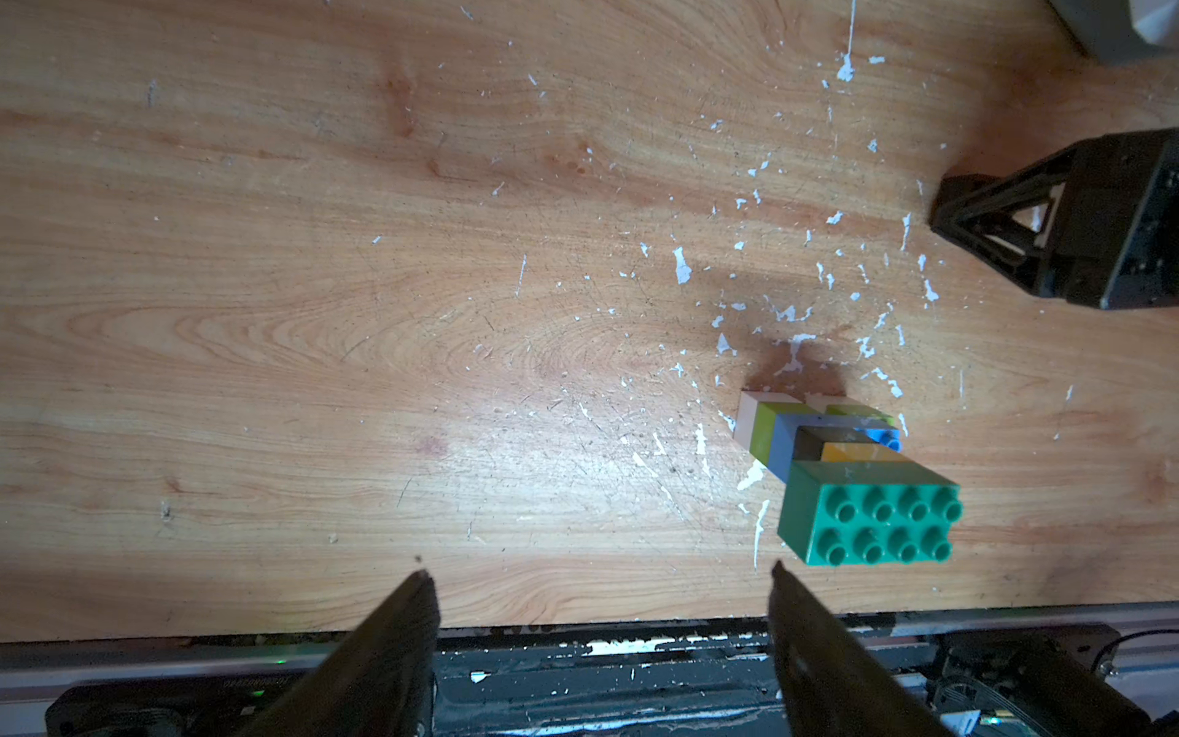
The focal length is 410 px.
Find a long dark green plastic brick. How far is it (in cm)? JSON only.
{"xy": [861, 513], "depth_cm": 15.5}
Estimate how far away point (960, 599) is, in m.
0.340
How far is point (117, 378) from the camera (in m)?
0.204
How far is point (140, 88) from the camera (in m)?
0.183
